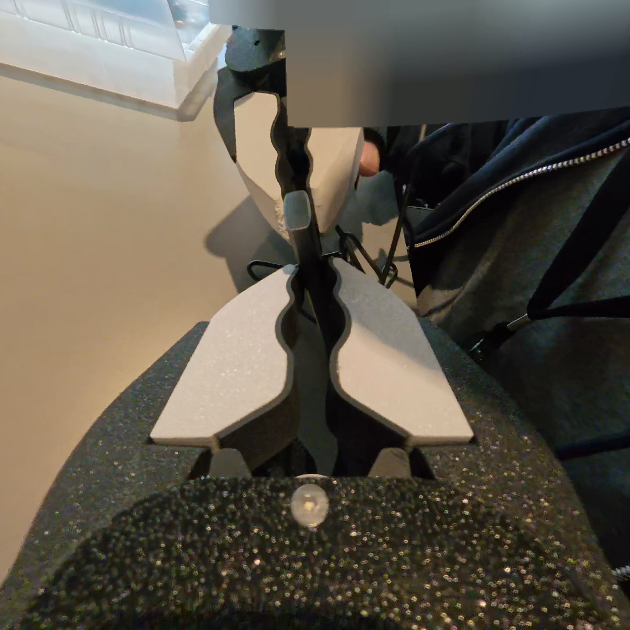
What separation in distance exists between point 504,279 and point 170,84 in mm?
370

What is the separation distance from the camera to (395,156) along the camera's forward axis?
0.968 ft

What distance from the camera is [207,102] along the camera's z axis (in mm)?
361

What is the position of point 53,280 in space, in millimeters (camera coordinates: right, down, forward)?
(-172, -24, 204)

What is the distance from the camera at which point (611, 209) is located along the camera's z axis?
0.167m

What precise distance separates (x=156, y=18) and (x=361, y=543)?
0.398 m

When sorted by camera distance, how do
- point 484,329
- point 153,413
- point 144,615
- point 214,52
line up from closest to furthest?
point 144,615 < point 153,413 < point 484,329 < point 214,52

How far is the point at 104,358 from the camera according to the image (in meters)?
0.188

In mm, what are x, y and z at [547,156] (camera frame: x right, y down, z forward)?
(166, -116, 218)

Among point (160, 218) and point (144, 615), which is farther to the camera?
point (160, 218)

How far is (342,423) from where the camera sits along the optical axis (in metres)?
0.073

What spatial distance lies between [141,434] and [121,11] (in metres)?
0.383

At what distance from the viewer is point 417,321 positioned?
0.306ft

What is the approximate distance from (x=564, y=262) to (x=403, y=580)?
201 mm

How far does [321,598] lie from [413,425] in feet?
0.110

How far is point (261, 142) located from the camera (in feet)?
0.501

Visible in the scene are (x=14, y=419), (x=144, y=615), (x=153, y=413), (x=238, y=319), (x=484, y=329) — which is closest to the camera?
(x=144, y=615)

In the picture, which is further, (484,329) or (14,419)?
(484,329)

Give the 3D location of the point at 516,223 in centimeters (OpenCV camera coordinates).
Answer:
(14.7, -6.8, 22.6)

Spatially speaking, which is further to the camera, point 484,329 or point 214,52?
point 214,52

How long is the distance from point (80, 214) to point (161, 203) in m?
0.059

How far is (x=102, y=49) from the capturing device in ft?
0.944

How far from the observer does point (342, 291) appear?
10.5 cm
